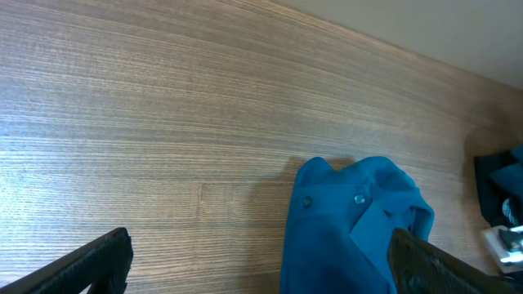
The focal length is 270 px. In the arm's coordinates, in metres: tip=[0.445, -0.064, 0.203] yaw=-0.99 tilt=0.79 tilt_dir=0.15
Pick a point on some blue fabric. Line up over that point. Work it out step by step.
Blue fabric: at (355, 202)
Where the gripper would land: (183, 223)
Offset right in the image ≈ 0.190 m
Offset up in the image ≈ 0.025 m
Image right, in the arm's axes = (cos(yaw), sin(yaw)) = (cos(-0.99), sin(-0.99)) = (0.549, -0.836)
Image up, in the arm's axes = (-sin(yaw), cos(yaw)) = (0.836, 0.549)
Move = offset right × image right + offset up × image up = 0.190 × (0.549, -0.836) + 0.025 × (0.836, 0.549) = (0.125, -0.145) m
New position = tip + move = (0.445, -0.064) + (0.125, -0.145) = (0.570, -0.209) m
Length of the move = √(0.125² + (-0.145)²) = 0.191 m
Lined up before moving (within 0.02 m)? 0.191 ≥ 0.02, so no
